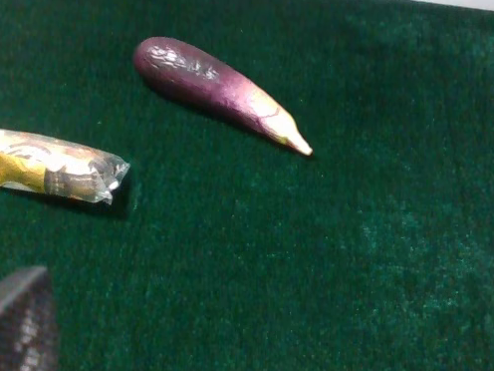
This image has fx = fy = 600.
### Where in the image can you see the glossy purple eggplant?
216,91

### Where in the image can you see the wrapped snack packet?
33,165

